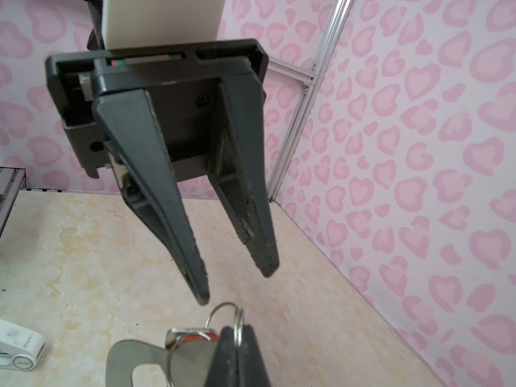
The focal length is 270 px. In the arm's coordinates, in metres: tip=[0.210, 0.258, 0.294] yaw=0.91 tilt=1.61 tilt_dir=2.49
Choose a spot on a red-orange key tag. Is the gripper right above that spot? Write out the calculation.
Red-orange key tag: pixel (190, 338)
Going straight down, the gripper lands: below the picture
Gap right in the picture ~ -0.012 m
Gap up in the picture ~ 0.011 m
Picture right, in the arm's axes = (cos(yaw), sin(yaw)) = (cos(0.91), sin(0.91)) = (0.614, 0.790)
Picture up, in the arm's axes = (-sin(yaw), cos(yaw)) = (-0.790, 0.614)
Move = gap right * picture right + gap up * picture up = -0.012 * (0.614, 0.790) + 0.011 * (-0.790, 0.614) = (-0.016, -0.003) m
New position = tip + move = (0.210, 0.258) + (-0.016, -0.003) = (0.194, 0.255) m
Distance to move = sqrt((-0.016)**2 + (-0.003)**2) = 0.016 m
Lined up (within 0.02 m)? 0.016 < 0.02, so yes
